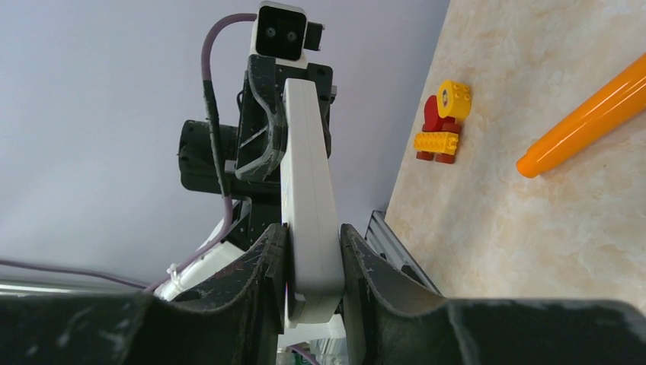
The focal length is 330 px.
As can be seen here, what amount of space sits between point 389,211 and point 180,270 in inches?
17.51

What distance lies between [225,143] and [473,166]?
34.2 cm

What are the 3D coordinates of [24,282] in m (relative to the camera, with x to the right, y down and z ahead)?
(-0.640, 0.210, 0.699)

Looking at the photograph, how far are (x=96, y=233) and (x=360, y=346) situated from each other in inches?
31.48

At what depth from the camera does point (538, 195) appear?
356 millimetres

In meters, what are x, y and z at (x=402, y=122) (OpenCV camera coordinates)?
(0.175, -0.136, 0.725)

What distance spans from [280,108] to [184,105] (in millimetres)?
518

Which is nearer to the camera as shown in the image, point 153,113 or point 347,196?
point 153,113

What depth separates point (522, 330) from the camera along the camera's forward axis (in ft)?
0.10

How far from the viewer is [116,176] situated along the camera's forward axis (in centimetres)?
66.6

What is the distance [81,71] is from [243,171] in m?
0.57

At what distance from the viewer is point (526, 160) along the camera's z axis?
34.4 centimetres

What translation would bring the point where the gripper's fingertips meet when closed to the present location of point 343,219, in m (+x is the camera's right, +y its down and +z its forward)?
(0.053, 0.062, 0.635)

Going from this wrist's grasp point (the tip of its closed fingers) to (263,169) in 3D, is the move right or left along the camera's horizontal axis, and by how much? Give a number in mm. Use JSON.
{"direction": "left", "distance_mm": 35}

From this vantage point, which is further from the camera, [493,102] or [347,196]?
[347,196]

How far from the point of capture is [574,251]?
30.7cm

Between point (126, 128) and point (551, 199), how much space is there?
0.70 m

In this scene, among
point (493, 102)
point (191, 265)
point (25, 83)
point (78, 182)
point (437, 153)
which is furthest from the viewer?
point (78, 182)

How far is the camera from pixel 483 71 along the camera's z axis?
1.566 ft

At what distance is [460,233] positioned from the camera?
1.544 feet

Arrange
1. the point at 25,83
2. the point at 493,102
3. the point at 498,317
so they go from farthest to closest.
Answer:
the point at 25,83
the point at 493,102
the point at 498,317

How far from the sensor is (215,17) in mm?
602

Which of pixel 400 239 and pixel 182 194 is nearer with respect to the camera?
pixel 400 239

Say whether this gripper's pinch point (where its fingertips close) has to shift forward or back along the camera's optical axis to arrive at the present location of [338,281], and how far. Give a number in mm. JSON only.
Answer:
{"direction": "back", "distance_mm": 28}

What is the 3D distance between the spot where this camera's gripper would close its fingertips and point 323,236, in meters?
0.02

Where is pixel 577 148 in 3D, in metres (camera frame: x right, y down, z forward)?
(0.236, -0.033, 0.302)

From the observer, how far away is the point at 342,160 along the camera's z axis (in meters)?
0.73
